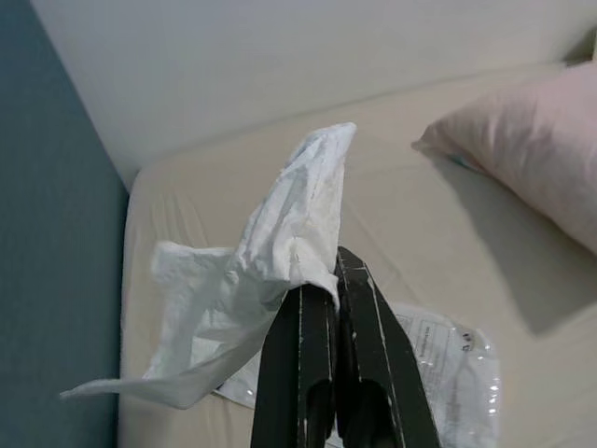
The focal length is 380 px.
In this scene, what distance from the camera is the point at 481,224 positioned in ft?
1.85

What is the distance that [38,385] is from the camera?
324 millimetres

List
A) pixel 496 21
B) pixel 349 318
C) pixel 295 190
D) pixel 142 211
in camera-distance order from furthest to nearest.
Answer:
pixel 496 21, pixel 142 211, pixel 295 190, pixel 349 318

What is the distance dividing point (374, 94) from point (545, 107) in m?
0.41

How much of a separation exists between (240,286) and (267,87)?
758 millimetres

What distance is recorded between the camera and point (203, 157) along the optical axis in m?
0.80

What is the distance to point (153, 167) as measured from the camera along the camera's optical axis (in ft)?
2.59

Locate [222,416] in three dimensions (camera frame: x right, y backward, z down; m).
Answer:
(-0.089, -0.429, 0.216)

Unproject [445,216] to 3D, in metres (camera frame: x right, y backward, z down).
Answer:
(0.221, -0.588, -0.012)

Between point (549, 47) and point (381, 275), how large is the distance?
2.660 feet

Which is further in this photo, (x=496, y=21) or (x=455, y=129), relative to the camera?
(x=496, y=21)

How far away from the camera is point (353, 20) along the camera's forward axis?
2.511ft

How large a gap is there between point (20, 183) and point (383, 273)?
17.05 inches

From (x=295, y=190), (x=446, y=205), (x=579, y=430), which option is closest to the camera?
(x=295, y=190)

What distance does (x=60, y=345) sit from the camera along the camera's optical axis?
14.72 inches

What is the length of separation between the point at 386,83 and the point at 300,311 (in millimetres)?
872

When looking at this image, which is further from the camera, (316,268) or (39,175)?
(39,175)

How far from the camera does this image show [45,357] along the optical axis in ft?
1.13

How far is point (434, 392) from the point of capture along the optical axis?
0.41m

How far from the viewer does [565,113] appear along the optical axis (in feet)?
1.64

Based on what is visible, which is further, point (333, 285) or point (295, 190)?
point (295, 190)

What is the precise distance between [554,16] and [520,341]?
81.7 centimetres

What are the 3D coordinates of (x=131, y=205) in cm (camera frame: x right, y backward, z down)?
(-31.5, -70.8, -3.4)
